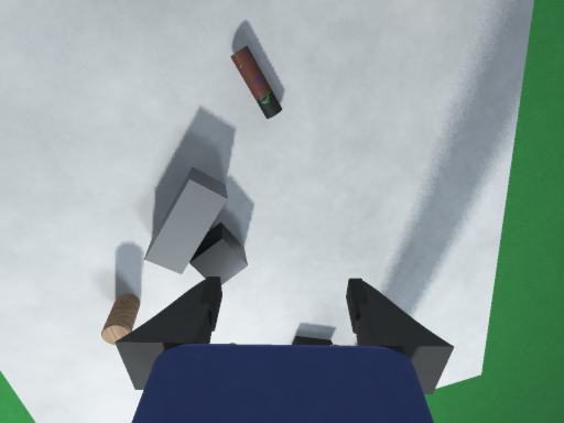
depth at the battery at (257,82) = 23.0 centimetres
the block at (186,221) depth (from camera) = 23.6 centimetres
pixel (500,93) camera distance = 28.7 centimetres
the cube at (219,255)/pixel (327,242) farther from lens = Pixel (327,242)
farther from viewpoint the cylinder at (120,317) vs pixel (270,303) = Pixel (270,303)
pixel (204,3) camera range = 21.9 centimetres
pixel (288,284) distance from lens = 31.7 centimetres
